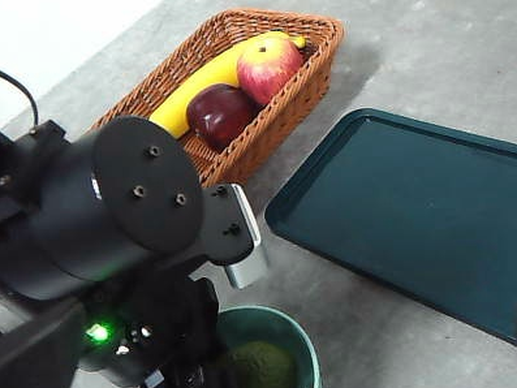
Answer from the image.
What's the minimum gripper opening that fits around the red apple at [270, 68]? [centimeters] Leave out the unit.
7.2
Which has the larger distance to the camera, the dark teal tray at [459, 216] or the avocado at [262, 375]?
dark teal tray
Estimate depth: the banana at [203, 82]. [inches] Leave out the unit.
24.3
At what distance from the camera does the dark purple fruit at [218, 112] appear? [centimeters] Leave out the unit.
56.5
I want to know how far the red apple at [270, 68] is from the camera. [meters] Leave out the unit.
0.572
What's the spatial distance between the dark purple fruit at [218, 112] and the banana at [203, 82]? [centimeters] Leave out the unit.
6.7
